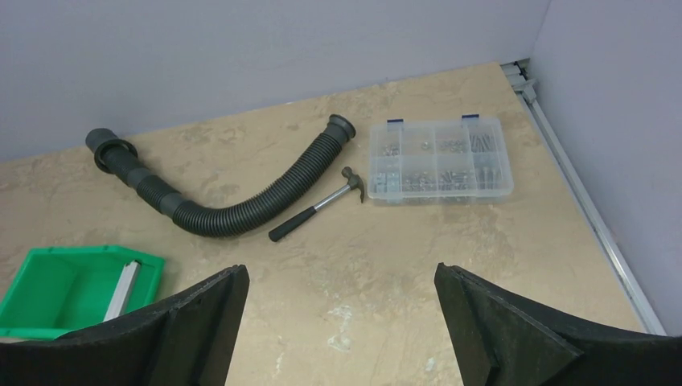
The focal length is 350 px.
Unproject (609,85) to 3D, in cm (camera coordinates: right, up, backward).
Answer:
(34.5, 14.8, -45.5)

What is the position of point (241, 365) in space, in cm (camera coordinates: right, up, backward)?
(-13.7, -21.6, -44.8)

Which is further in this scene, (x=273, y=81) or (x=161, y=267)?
(x=273, y=81)

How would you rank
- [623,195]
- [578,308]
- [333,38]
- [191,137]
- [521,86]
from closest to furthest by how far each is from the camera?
[578,308], [623,195], [333,38], [521,86], [191,137]

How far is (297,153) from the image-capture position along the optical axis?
616mm

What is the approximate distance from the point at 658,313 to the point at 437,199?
0.983 ft

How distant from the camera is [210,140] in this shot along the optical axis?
0.668m

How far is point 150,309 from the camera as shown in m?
0.090

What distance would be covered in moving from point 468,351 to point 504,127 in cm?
54.1

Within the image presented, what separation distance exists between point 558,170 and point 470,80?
0.230 meters

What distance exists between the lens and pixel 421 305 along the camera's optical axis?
0.453 metres

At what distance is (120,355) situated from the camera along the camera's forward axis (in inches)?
2.57

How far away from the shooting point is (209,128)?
0.684 metres

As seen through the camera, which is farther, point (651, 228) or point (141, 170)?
point (141, 170)

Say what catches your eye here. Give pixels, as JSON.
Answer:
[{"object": "clear box", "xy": [438, 160]}]

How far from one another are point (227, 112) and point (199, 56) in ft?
0.421

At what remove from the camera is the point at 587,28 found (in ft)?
1.583

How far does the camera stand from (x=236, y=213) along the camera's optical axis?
0.525 m
